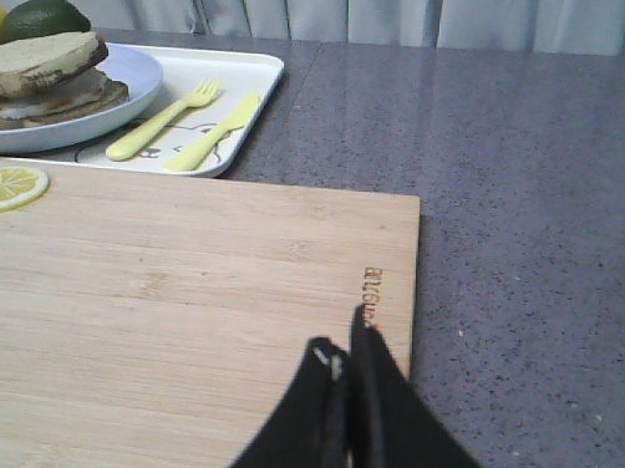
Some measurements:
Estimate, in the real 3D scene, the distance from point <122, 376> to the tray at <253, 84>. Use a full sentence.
A string stretched from point <122, 376> to the tray at <253, 84> would measure 39 centimetres.
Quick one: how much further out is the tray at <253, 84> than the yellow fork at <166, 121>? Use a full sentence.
The depth of the tray at <253, 84> exceeds that of the yellow fork at <166, 121> by 9 centimetres.
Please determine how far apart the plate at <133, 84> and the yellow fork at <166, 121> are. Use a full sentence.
The estimated distance from the yellow fork at <166, 121> to the plate at <133, 84> is 8 centimetres.
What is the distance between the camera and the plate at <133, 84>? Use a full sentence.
The camera is separated from the plate at <133, 84> by 58 centimetres.
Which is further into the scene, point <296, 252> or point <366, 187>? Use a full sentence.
Of point <296, 252> and point <366, 187>, the camera is farther from point <366, 187>.
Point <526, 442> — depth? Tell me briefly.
The camera sees point <526, 442> at a depth of 28 centimetres.
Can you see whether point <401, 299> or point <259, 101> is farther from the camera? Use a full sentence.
Between point <401, 299> and point <259, 101>, the greater distance from the camera belongs to point <259, 101>.
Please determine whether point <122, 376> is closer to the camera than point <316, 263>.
yes
